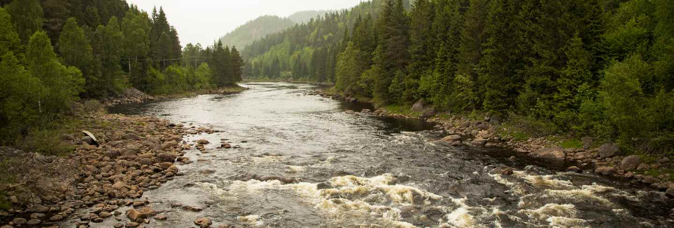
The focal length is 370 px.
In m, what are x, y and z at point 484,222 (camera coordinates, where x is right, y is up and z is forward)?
(6.40, -4.70, 16.16)

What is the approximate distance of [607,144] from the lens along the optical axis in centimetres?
2498

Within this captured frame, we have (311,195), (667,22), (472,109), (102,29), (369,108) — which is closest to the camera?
(311,195)

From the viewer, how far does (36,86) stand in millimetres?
27047

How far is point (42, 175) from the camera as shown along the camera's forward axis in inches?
732

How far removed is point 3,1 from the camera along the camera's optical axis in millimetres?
63188

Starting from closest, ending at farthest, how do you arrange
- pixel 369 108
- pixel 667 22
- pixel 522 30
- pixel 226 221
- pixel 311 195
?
pixel 226 221 → pixel 311 195 → pixel 667 22 → pixel 522 30 → pixel 369 108

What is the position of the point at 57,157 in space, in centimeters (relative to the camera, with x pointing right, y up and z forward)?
(-1742, -269, 2317)

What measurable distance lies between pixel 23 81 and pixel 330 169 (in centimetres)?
2080

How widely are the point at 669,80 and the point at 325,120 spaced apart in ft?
110

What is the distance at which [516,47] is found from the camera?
120ft

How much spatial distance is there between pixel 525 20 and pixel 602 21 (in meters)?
6.13

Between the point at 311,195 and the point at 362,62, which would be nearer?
the point at 311,195

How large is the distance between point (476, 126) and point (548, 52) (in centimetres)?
1008

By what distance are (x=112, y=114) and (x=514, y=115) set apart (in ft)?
165

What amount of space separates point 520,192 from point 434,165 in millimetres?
6253

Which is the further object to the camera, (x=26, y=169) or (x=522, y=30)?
(x=522, y=30)

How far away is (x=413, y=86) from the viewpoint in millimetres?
53812

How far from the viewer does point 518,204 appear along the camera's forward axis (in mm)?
18078

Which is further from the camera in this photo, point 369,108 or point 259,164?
point 369,108

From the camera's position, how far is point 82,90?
49594 mm

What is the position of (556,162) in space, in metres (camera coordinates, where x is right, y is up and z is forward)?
(15.09, -3.32, 25.56)

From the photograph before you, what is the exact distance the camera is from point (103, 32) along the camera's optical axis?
7794cm
